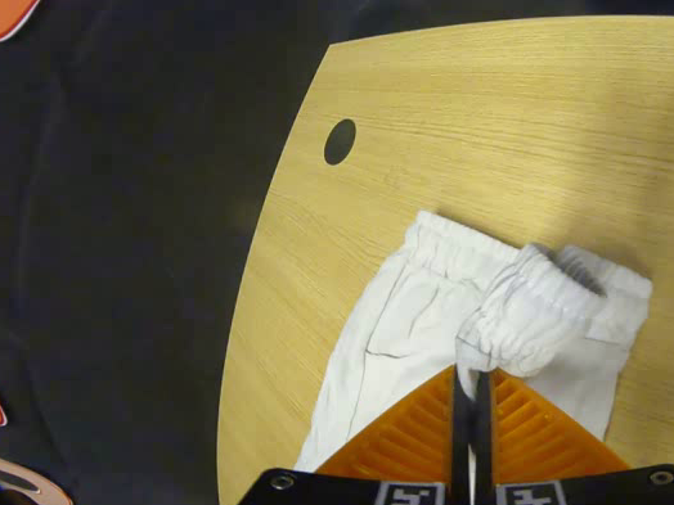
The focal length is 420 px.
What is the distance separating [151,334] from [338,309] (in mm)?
285

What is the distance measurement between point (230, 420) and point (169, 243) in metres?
0.28

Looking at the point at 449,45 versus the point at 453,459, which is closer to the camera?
the point at 453,459

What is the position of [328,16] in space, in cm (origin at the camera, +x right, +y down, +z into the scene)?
(-3.1, -32.0, 43.0)

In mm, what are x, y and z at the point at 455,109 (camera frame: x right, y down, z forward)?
(86, -121, 281)

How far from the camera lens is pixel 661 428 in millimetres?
141

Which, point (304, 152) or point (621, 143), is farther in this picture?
point (304, 152)

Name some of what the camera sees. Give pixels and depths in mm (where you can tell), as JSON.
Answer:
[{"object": "white trousers", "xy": [412, 314], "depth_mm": 266}, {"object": "light wood-grain tabletop", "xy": [668, 145], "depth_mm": 154}, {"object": "bunched elastic waist", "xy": [533, 314]}]

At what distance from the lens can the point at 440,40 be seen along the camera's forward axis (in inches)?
12.17

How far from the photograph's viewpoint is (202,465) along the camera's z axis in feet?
1.86

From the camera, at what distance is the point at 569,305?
15.2 cm

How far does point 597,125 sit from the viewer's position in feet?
0.62

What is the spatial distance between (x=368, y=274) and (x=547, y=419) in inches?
9.22

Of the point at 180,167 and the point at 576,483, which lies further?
the point at 180,167

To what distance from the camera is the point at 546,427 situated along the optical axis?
0.10 meters

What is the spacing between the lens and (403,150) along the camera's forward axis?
1.053 feet

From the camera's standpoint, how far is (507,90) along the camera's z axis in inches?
9.65
